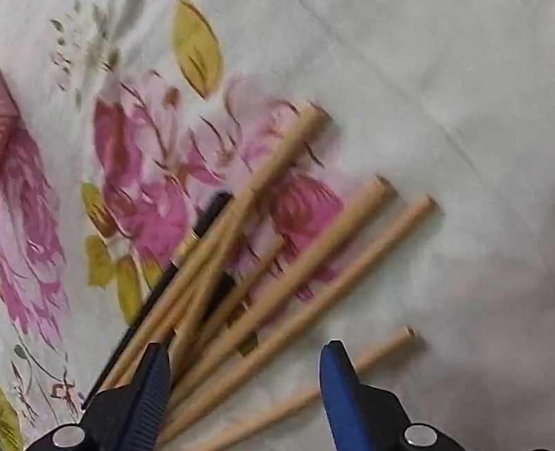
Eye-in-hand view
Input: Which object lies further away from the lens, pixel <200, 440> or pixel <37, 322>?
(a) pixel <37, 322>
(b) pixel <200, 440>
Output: a
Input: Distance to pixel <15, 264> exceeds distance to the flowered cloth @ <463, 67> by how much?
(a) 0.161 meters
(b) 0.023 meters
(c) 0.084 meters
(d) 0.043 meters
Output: a
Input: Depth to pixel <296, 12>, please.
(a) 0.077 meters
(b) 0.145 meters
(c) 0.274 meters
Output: b
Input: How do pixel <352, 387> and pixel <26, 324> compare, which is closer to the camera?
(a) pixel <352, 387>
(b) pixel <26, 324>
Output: a
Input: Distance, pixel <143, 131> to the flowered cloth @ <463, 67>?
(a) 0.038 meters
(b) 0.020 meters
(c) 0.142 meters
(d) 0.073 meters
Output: c
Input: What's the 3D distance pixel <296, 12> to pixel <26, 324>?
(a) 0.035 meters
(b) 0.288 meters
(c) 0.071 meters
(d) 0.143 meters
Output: b
